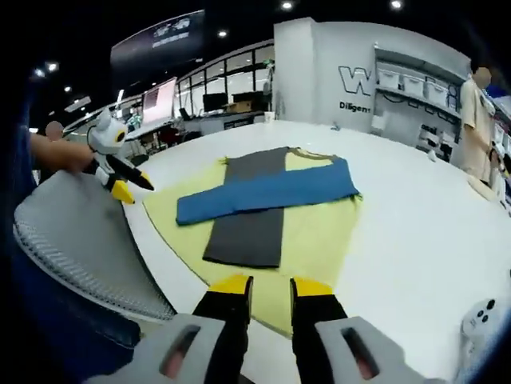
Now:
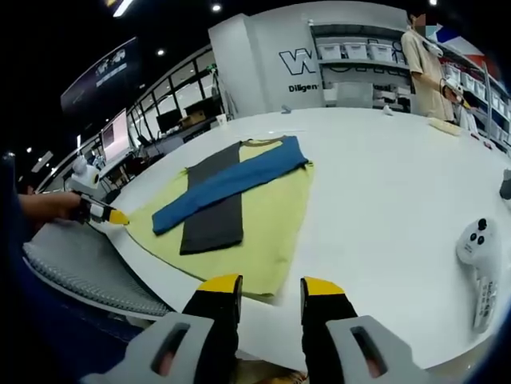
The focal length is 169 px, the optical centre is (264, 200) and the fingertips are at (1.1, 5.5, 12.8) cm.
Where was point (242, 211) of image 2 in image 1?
[282, 231]
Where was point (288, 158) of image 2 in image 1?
[338, 183]
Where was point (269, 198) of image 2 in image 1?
[313, 224]
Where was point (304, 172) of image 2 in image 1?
[353, 204]
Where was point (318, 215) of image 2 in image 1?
[361, 258]
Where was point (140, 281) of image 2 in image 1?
[150, 274]
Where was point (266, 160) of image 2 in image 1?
[314, 178]
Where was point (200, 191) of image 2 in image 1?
[238, 191]
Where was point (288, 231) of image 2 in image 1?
[328, 269]
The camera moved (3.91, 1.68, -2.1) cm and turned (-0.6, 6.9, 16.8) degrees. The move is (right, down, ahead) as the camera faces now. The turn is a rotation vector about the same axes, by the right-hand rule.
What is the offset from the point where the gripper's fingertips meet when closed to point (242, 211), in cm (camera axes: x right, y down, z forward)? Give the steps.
Same point in image 1: (282, 231)
Lens distortion: small
With the camera's turn undone = (282, 231) rotated by (0.6, -6.9, -16.8) degrees = (270, 225)
Shift in x = 270 - 242 = 28 px
Pixels from centre = 270 - 264 = 6 px
Depth = (focal length * move right - pixels from centre * move ahead) / shift = (169 * 3.91 - 6 * (-2.1)) / 28 = (660.79 - (-12.6)) / 28 = 673.39 / 28 = 24.0 cm
Right of the camera = (x - centre x) * depth / focal length = (242 - 264) * 24.0 / 169 = -3.1 cm
Down from the camera = (y - centre y) * depth / focal length = (211 - 200) * 24.0 / 169 = 1.6 cm
Offset = (right, down, depth) - fingertips = (-3.1, 1.6, 24.0) - (1.1, 5.5, 12.8) = (-4.2, -3.9, 11.2) cm
Between the fingers? no
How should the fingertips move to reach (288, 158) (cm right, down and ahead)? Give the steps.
Same point in image 1: (338, 183)
Lens distortion: too large to triangulate
Depth ≈ 33.6 cm
Right of the camera ≈ 4.9 cm
Down from the camera ≈ -8.7 cm
Offset = (right, down, depth) - fingertips = (4.9, -8.7, 33.6) - (1.1, 5.5, 12.8) = (3.8, -14.2, 20.8) cm
Between the fingers? no
